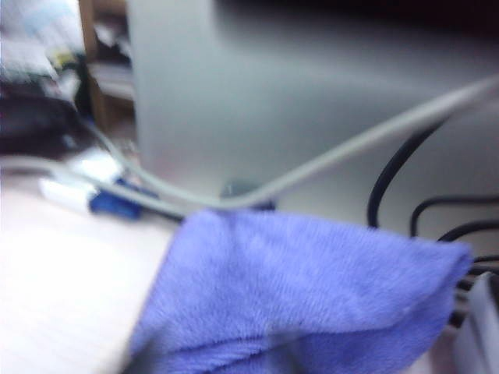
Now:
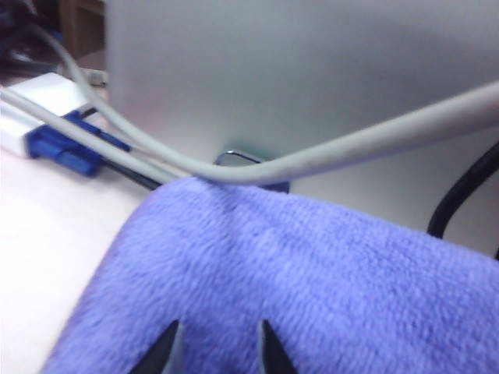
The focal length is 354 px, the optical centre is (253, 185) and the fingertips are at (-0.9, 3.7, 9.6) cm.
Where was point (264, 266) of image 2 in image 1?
[256, 255]
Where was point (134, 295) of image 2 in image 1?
[184, 281]
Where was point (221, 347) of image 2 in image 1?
[237, 305]
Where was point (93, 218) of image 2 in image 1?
[142, 247]
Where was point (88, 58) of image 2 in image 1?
[114, 131]
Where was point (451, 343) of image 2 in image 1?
[370, 283]
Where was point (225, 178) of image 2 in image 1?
[228, 206]
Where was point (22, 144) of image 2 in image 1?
[86, 205]
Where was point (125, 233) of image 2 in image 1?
[171, 248]
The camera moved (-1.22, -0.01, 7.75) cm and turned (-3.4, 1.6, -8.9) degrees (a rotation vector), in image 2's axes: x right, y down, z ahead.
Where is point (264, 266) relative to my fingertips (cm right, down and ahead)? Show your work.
Same point in image 1: (256, 255)
Lens distortion: small
With the camera's turn undone = (256, 255) rotated by (3.4, -1.6, 8.9) degrees = (237, 232)
Parallax in y = 232 - 266 = -34 px
Pixels from centre = 232 - 185 = 47 px
Depth = (focal length * move down - pixels from centre * move ahead) / parallax = (354 * (-0.01) - 47 * 7.75) / (-34) = (-3.54 - 364.25) / (-34) = -367.79 / (-34) = 10.8 cm
Right of the camera = (x - centre x) * depth / focal length = (264 - 253) * 10.8 / 354 = 0.3 cm
Down from the camera = (y - centre y) * depth / focal length = (266 - 185) * 10.8 / 354 = 2.5 cm
From the fingertips = (right, down, depth) - fingertips = (0.3, 2.5, 10.8) - (-0.9, 3.7, 9.6) = (1.2, -1.2, 1.2) cm
Between the fingers? no
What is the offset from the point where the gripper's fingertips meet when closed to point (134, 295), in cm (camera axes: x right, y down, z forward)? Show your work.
Same point in image 1: (184, 281)
Lens distortion: small
With the camera's turn undone = (184, 281) rotated by (3.4, -1.6, 8.9) degrees = (162, 247)
Parallax in y = 247 - 295 = -48 px
Pixels from centre = 247 - 185 = 62 px
Depth = (focal length * move down - pixels from centre * move ahead) / parallax = (354 * (-0.01) - 62 * 7.75) / (-48) = (-3.54 - 480.5) / (-48) = -484.04 / (-48) = 10.1 cm
Right of the camera = (x - centre x) * depth / focal length = (134 - 253) * 10.1 / 354 = -3.4 cm
Down from the camera = (y - centre y) * depth / focal length = (295 - 185) * 10.1 / 354 = 3.1 cm
From the fingertips = (right, down, depth) - fingertips = (-3.4, 3.1, 10.1) - (-0.9, 3.7, 9.6) = (-2.5, -0.6, 0.5) cm
Between the fingers? maybe
